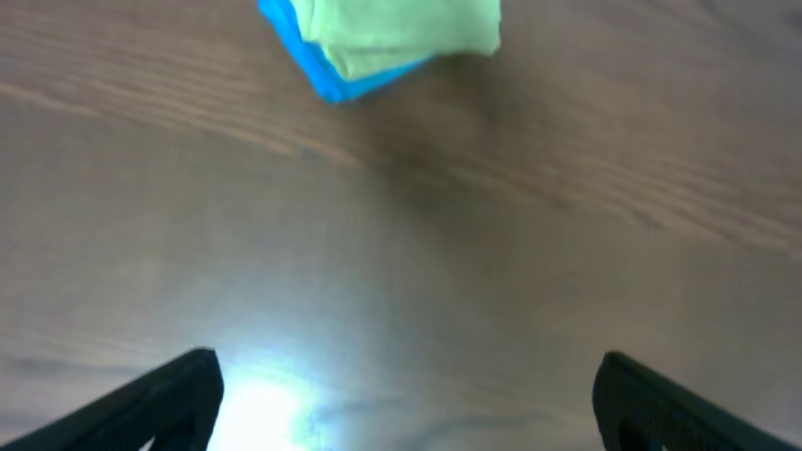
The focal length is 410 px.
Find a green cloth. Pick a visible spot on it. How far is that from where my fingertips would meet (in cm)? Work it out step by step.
Where the fingertips would meet: at (399, 370), depth ≈ 9.5 cm
Green cloth: at (377, 35), depth ≈ 27.8 cm
Ahead = object depth - fingertip depth = 27.8 - 9.5 = 18.3 cm
Right of the fingertips ≈ -1.7 cm
Down from the fingertips ≈ -16.4 cm
Straight-line distance = √(ahead² + right² + down²) = √(18.3² + (-1.7)² + (-16.4)²) = 24.6 cm
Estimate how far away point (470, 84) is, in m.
0.361
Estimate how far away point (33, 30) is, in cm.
31.6
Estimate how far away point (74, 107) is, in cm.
31.5
